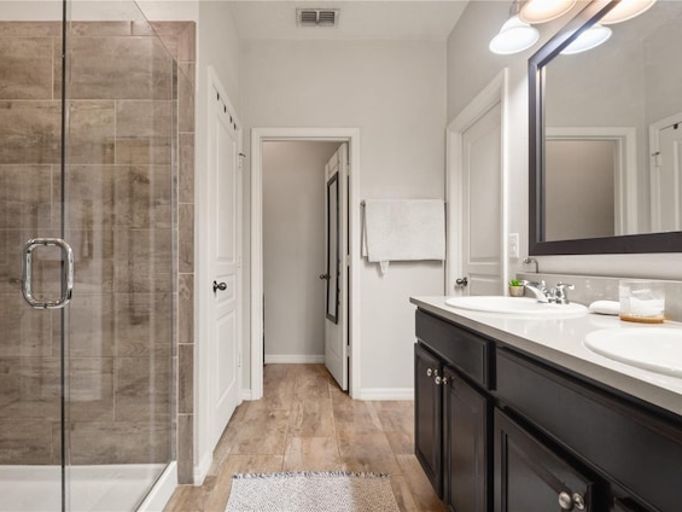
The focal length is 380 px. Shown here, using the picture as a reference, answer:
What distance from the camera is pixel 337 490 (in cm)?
166

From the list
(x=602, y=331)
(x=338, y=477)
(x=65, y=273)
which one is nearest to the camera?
(x=602, y=331)

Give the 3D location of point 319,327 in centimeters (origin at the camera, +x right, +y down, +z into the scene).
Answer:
(-21, 72, 383)

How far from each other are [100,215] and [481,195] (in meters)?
2.01

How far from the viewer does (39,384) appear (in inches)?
66.3

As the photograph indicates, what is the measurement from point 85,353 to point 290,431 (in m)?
1.18

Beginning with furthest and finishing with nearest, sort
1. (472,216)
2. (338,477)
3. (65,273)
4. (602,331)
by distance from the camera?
1. (472,216)
2. (338,477)
3. (65,273)
4. (602,331)

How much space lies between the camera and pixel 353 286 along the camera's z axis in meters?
2.76

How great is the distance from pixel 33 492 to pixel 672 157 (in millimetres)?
2575

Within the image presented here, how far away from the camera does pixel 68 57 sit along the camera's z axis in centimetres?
156

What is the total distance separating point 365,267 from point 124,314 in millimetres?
1559

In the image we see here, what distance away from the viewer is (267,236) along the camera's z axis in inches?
151

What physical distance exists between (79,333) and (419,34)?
108 inches

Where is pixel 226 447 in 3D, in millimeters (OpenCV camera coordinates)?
(-618, 1036, 2079)

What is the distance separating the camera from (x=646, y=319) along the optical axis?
0.97 metres

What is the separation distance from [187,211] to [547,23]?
1760 millimetres

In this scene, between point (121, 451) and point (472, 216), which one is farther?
point (472, 216)

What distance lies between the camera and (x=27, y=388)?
1700 mm

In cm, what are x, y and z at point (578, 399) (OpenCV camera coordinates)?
(42, 25, 65)

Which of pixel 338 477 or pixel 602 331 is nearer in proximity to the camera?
pixel 602 331

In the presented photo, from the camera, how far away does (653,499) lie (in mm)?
502

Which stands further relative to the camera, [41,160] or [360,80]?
[360,80]

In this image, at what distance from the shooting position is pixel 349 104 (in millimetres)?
2788
